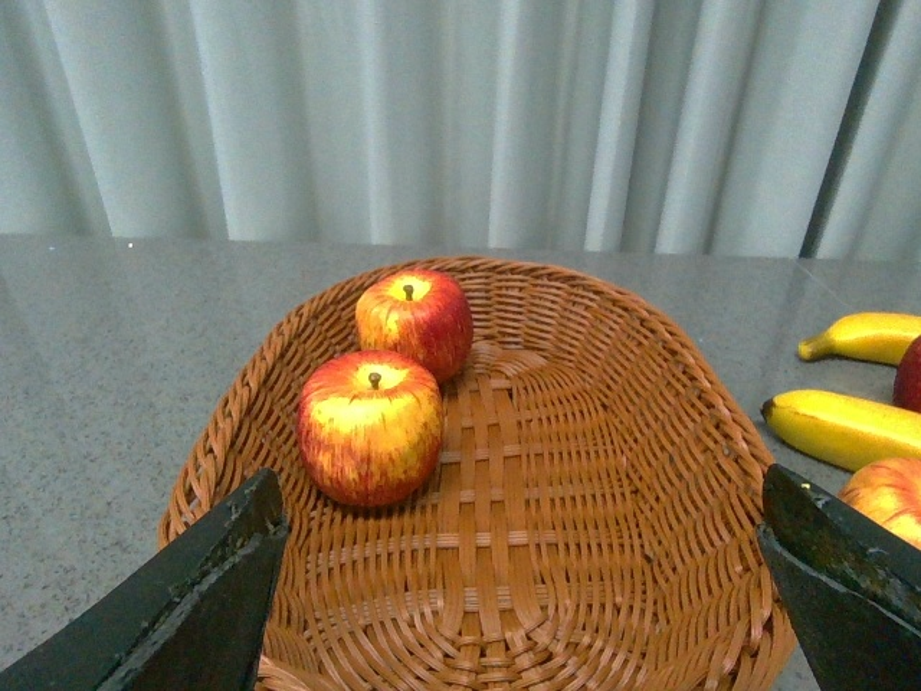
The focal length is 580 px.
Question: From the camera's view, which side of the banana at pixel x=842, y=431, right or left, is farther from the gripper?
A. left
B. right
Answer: B.

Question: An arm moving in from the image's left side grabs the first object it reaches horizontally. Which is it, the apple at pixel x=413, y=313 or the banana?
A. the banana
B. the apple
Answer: B.

